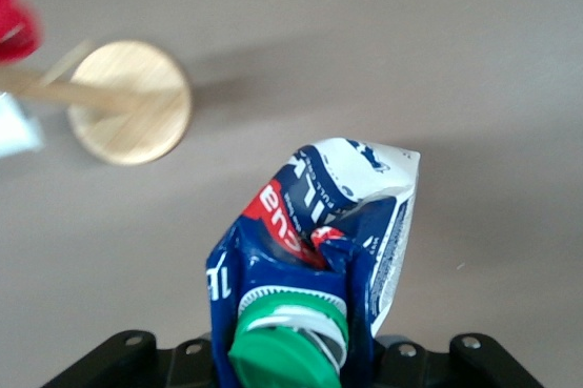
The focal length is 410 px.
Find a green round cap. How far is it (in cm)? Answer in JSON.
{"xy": [285, 374], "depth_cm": 9.5}
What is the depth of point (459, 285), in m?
0.435
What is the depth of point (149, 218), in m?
0.439
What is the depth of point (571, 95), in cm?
41.5
